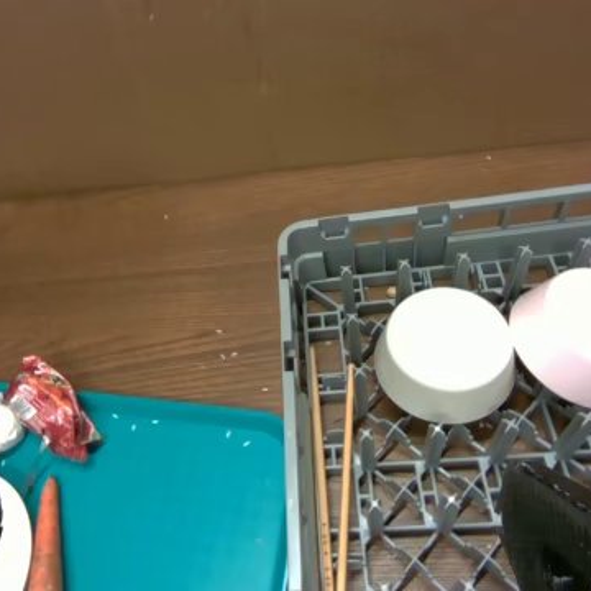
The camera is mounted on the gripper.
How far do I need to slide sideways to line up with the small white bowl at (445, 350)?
Right 0.155 m
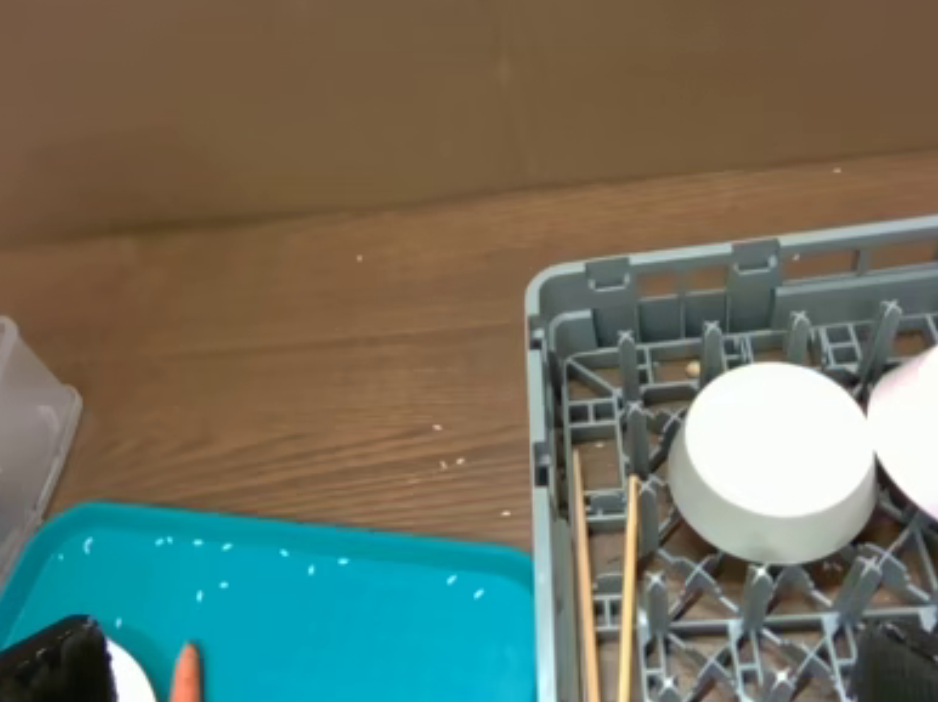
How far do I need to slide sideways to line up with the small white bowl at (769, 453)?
Right 0.152 m
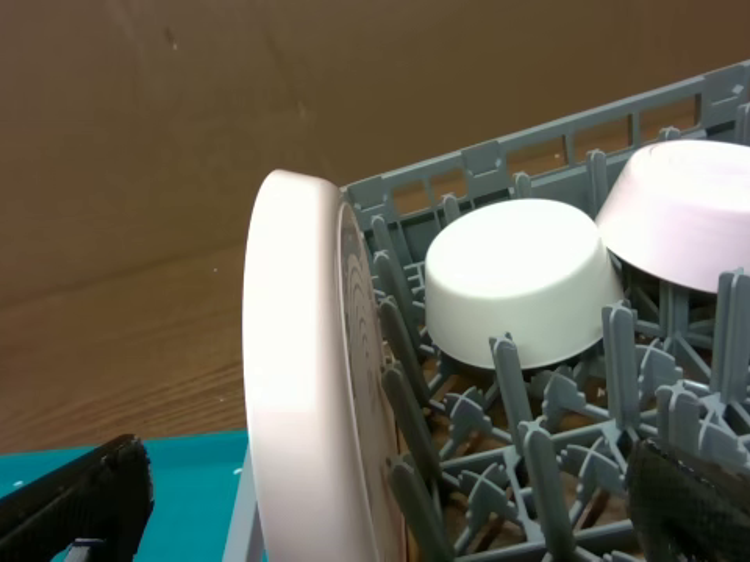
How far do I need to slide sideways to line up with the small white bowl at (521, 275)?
Right 0.066 m
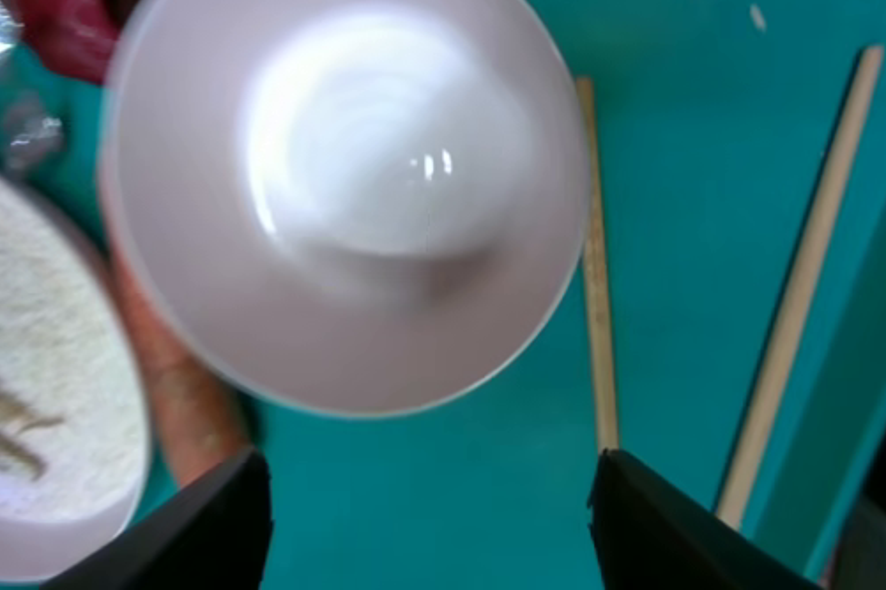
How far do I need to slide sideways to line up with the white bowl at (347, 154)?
Left 0.026 m
